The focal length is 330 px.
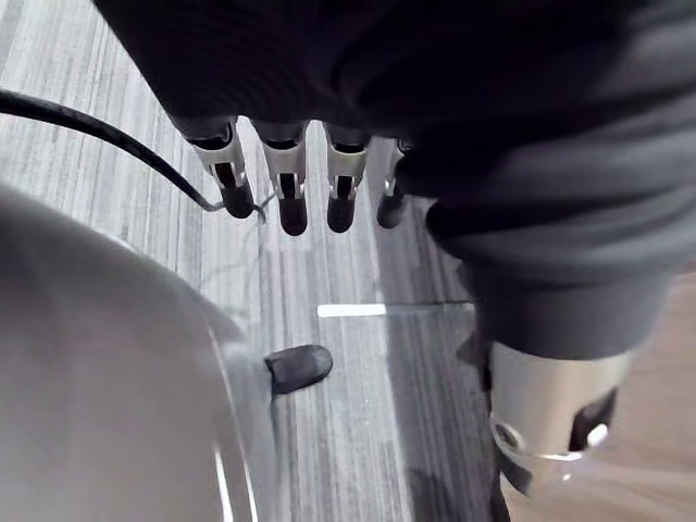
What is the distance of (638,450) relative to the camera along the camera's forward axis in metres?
0.284

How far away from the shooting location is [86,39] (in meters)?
0.642

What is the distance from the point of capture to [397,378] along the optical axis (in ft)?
1.839

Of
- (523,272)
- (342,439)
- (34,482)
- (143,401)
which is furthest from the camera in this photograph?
(342,439)

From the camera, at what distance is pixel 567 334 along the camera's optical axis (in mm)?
68

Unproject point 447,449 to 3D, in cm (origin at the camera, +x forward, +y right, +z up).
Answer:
(54.0, 14.7, -29.2)

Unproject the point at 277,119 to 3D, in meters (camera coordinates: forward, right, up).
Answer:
(0.086, -0.021, 0.040)

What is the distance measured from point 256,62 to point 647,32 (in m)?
0.064

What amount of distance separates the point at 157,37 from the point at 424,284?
58.6 centimetres

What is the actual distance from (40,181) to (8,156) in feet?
0.246

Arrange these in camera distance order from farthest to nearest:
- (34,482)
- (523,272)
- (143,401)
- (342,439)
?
1. (342,439)
2. (143,401)
3. (34,482)
4. (523,272)

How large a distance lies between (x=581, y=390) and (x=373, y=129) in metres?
0.074

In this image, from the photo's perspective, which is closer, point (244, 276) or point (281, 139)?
point (281, 139)

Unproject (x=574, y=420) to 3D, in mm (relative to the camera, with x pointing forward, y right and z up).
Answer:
(79, 52, -36)

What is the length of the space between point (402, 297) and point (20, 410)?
1.773 feet

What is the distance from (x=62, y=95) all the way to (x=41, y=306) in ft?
2.354

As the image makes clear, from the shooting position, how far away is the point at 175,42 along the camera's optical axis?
0.214 ft

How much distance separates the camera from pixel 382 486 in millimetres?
509

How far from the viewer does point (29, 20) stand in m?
0.634

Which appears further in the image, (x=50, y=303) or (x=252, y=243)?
(x=252, y=243)

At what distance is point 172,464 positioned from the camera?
0.492ft

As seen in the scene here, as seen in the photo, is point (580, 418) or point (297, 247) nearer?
point (580, 418)

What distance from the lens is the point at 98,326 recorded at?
0.458 ft
